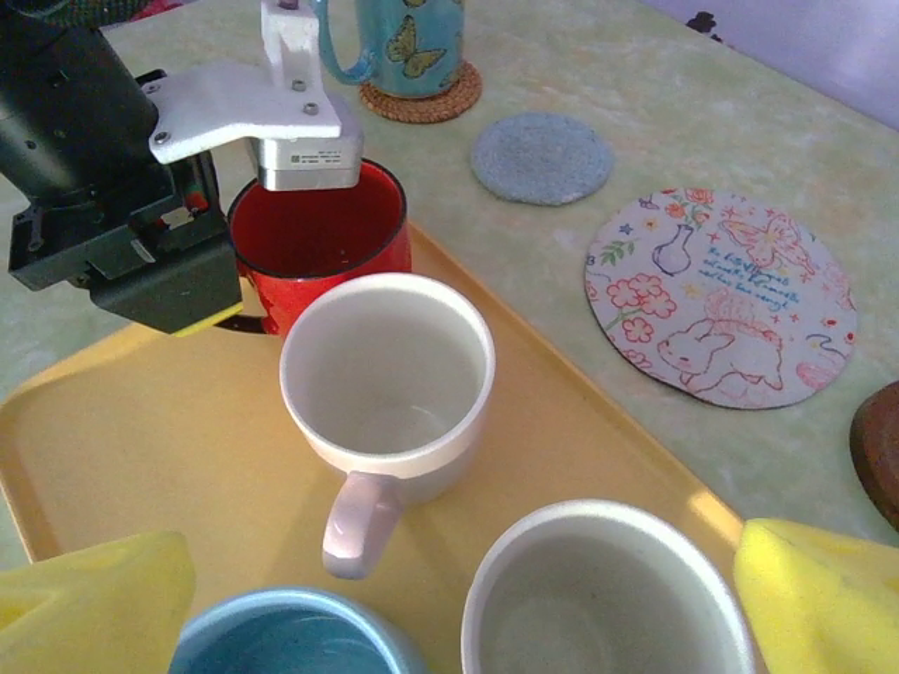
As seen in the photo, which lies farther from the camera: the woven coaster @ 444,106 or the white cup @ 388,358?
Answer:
The woven coaster
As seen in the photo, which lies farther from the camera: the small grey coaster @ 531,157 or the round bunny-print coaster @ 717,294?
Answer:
The small grey coaster
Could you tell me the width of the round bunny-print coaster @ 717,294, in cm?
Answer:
17.2 cm
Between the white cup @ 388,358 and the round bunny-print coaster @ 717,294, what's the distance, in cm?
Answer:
22.5 cm
